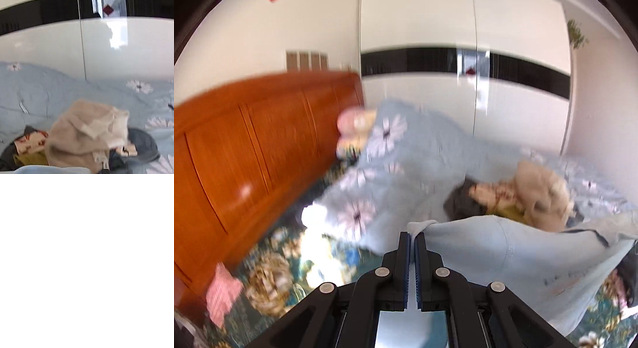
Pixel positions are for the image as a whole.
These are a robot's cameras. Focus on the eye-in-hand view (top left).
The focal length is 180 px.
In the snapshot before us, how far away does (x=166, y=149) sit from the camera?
584 mm

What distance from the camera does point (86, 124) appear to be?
1.801ft

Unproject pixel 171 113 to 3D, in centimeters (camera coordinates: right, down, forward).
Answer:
(45.6, 12.5, 87.4)

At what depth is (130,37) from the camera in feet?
5.070

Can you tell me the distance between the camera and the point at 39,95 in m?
1.054

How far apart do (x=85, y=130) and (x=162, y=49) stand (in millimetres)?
1339

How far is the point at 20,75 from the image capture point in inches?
43.16

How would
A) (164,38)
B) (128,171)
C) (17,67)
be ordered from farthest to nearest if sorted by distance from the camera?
(164,38) → (17,67) → (128,171)

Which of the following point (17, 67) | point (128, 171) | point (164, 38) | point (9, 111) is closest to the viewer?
point (128, 171)

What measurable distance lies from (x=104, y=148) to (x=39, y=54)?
137.2 cm

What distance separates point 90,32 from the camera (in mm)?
1568

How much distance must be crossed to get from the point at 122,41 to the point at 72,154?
1284 millimetres

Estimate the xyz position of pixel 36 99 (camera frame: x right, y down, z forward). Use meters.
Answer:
(-0.300, 0.068, 1.030)

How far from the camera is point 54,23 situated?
156.3cm

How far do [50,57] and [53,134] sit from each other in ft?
4.078

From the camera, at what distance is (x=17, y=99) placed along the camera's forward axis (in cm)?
97.6

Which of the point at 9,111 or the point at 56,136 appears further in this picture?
the point at 9,111

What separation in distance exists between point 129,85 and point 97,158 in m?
0.912

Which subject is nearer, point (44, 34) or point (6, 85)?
point (6, 85)

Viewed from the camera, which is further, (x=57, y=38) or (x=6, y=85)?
(x=57, y=38)

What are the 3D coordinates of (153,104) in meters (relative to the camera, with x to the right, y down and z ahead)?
(0.392, 0.090, 0.990)

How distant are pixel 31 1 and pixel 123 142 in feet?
5.063

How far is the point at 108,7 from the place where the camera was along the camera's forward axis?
4.844 ft
